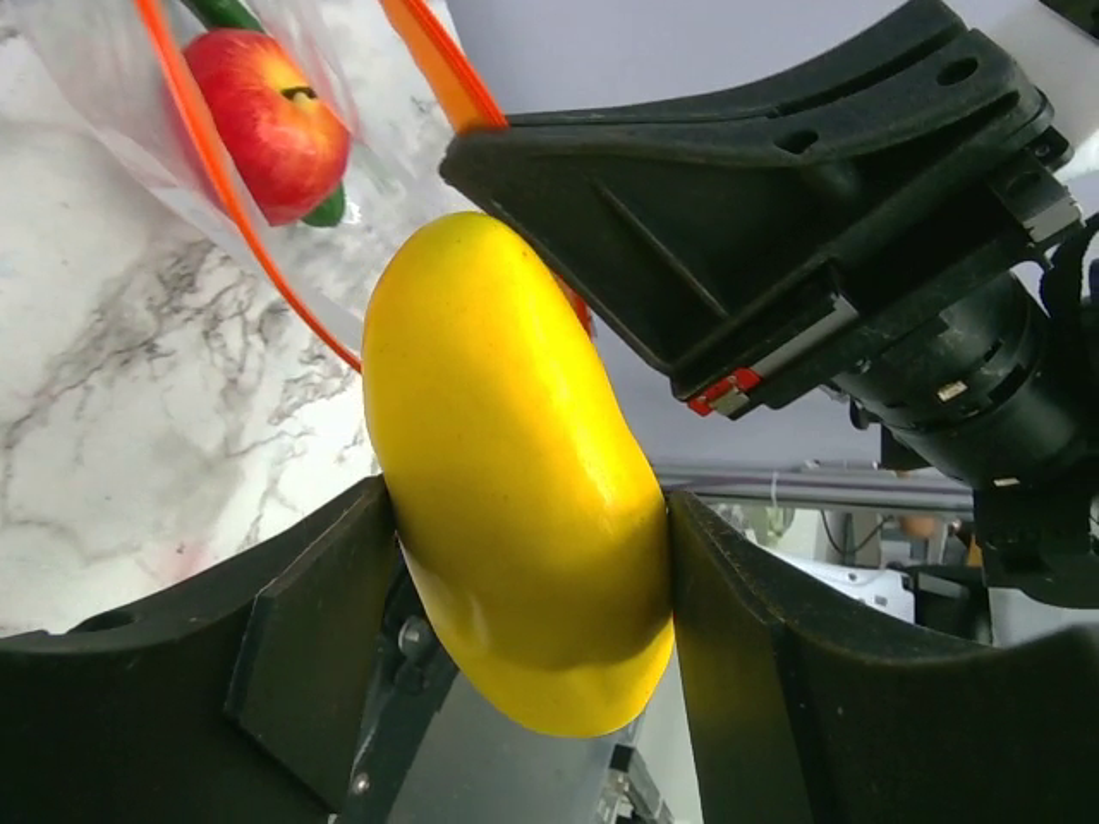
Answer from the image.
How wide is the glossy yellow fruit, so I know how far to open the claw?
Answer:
5.1 cm.
